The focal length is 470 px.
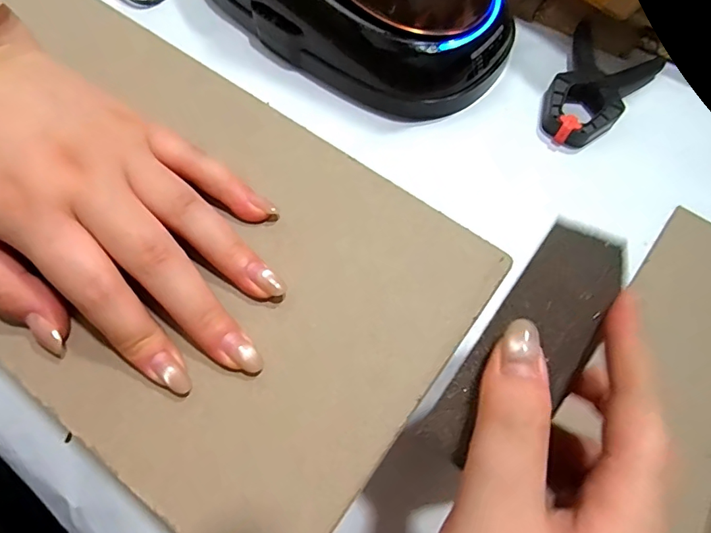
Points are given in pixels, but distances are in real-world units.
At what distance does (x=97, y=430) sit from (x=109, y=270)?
0.213 feet

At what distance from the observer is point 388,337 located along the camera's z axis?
19.9cm

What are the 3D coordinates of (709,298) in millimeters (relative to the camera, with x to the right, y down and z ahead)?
(235, 21, 312)

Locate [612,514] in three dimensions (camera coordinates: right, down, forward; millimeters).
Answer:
(80, 77, 146)

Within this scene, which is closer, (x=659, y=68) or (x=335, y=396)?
(x=335, y=396)

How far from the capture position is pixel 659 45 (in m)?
0.396

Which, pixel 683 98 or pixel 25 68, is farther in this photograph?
pixel 683 98

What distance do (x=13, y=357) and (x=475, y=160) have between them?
0.316 meters

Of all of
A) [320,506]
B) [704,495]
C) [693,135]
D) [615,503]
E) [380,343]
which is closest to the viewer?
[615,503]

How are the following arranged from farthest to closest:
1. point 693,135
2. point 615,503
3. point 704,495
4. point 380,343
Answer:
1. point 693,135
2. point 704,495
3. point 380,343
4. point 615,503

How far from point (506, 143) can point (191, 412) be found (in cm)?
30.2

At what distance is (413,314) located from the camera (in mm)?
202

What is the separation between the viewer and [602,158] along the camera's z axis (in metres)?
0.363

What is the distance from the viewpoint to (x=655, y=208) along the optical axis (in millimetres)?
346

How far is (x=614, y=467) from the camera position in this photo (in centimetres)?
15.6

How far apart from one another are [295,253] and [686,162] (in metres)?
0.327

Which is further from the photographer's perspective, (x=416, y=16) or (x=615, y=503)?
(x=416, y=16)

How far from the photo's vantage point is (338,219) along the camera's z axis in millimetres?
220

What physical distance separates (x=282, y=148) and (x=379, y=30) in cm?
16.2

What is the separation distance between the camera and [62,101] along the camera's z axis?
20.0 cm

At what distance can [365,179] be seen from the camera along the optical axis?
0.226 metres

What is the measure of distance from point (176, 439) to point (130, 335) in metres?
0.045

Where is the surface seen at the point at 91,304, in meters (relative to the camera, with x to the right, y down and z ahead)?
(-0.100, 0.014, 0.178)
